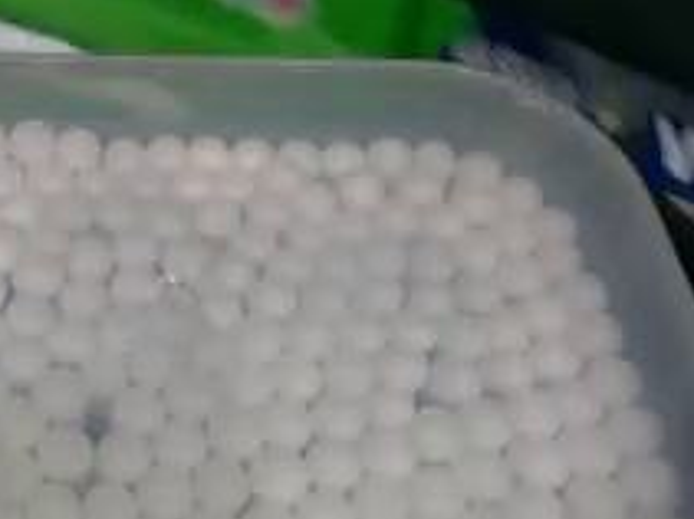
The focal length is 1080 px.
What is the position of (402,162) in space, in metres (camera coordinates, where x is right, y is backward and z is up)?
(0.004, -0.103, 0.009)

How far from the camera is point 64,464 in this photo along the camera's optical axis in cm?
7.8

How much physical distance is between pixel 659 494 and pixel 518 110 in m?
0.036

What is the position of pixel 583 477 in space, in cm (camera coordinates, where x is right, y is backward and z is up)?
(1.7, -9.0, -1.6)

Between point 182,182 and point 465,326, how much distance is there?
26 millimetres

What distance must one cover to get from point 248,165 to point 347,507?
3.2 cm

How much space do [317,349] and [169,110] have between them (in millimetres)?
26

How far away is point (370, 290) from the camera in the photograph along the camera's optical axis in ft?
0.310

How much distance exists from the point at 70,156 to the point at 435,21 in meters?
0.185

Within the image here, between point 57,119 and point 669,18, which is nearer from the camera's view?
point 57,119

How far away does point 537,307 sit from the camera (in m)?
0.097

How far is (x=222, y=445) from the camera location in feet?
0.273

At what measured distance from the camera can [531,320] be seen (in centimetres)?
9.7

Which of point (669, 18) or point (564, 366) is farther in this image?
point (669, 18)

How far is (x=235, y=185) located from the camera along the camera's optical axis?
0.097 meters

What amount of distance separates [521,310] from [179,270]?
0.093 ft

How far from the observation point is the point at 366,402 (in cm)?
8.9

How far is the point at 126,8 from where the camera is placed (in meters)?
0.238

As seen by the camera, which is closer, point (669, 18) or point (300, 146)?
point (300, 146)

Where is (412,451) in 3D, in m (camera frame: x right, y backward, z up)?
(0.004, -0.087, -0.014)

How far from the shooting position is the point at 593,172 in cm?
10.7
